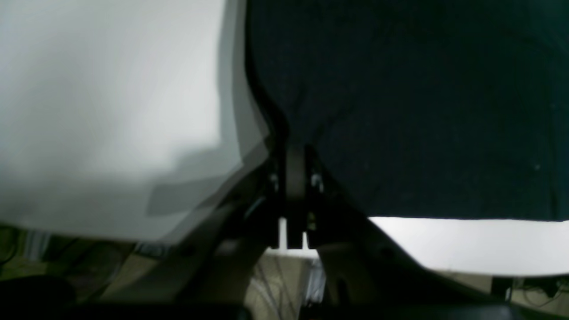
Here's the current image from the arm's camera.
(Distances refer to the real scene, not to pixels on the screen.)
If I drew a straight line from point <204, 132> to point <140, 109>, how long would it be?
0.029 metres
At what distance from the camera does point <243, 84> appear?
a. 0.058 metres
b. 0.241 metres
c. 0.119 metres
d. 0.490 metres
c.
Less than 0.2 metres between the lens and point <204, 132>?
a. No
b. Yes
b.
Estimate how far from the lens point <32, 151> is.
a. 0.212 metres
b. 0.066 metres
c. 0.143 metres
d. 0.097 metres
d.
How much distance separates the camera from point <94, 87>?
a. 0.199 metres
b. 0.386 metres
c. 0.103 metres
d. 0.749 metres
c.
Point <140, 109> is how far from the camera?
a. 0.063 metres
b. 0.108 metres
b.
